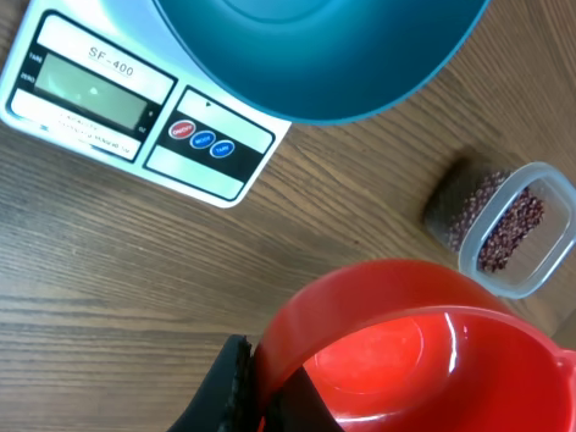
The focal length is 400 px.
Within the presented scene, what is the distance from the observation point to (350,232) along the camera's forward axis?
0.37 m

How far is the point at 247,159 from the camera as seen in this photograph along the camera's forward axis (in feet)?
0.85

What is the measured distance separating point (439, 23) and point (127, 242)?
225 mm

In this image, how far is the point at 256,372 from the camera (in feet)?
0.24

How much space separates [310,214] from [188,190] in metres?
0.12

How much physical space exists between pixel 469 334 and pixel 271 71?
150 mm

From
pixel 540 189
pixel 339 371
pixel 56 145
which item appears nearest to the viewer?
pixel 339 371

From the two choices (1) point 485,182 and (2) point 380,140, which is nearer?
(2) point 380,140

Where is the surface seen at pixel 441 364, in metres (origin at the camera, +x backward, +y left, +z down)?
(-0.101, -0.038, 0.037)

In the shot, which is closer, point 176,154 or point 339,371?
point 339,371

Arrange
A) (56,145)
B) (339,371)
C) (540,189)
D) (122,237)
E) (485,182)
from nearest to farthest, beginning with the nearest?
(339,371) → (56,145) → (122,237) → (485,182) → (540,189)

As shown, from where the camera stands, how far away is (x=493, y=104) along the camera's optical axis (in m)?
0.39

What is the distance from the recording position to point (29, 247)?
234 millimetres

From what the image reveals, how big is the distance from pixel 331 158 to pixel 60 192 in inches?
7.68

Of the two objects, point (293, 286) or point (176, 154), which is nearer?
point (176, 154)

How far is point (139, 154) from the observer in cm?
22.7

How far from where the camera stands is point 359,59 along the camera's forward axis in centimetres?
20.8

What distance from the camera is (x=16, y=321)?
0.25 meters

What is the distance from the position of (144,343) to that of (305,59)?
243 millimetres

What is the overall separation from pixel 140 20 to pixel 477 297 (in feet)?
0.63

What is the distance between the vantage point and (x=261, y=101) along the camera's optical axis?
0.534ft

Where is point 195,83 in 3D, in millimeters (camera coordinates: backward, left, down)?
(-219, 52, -74)

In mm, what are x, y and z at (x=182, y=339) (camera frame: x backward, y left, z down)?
(-327, 89, 104)
